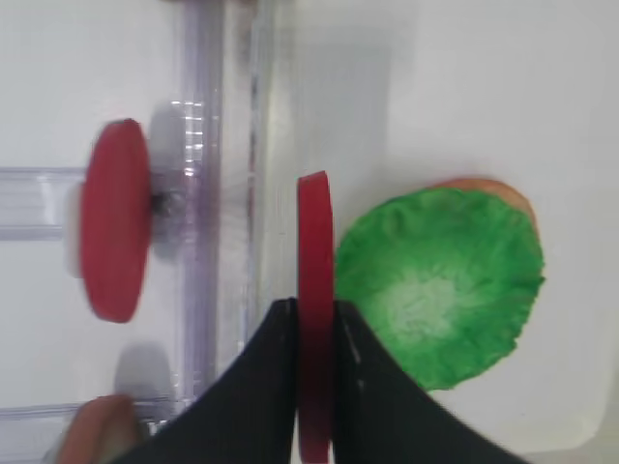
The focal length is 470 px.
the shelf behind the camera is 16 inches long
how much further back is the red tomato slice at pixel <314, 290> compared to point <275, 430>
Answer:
0.042 meters
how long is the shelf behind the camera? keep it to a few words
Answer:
16 inches
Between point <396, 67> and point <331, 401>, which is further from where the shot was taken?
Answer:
point <396, 67>
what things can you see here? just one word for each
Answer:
lettuce, tomato, tray, gripper
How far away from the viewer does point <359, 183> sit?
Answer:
0.244 meters
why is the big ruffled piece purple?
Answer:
it's not purple, it's green
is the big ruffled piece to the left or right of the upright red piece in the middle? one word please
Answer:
right
